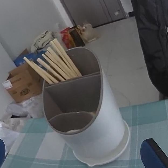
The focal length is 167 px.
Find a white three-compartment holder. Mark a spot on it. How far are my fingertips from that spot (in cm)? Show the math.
Where the fingertips would meet: at (75, 137), depth: about 12.9 cm
White three-compartment holder: at (96, 120), depth: about 21.5 cm
Ahead = object depth - fingertip depth = 21.5 - 12.9 = 8.6 cm
Right of the fingertips: about 2.7 cm
Down from the fingertips: about 0.1 cm
Distance = sqrt(ahead^2 + right^2 + down^2) = sqrt(8.6^2 + 2.7^2 + 0.1^2) = 9.0 cm
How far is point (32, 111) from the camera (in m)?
1.162
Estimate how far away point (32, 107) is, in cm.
117.2
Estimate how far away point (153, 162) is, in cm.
8.4
